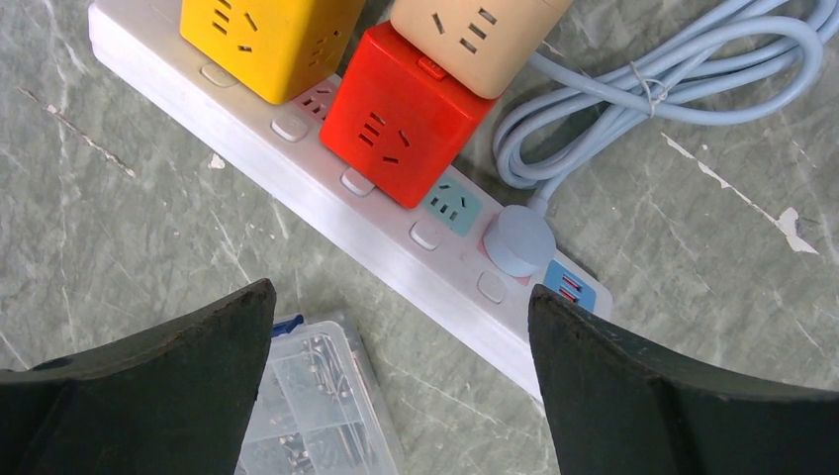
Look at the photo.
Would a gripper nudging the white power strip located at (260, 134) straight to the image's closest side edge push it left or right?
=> left
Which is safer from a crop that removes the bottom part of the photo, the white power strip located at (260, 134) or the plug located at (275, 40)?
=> the plug
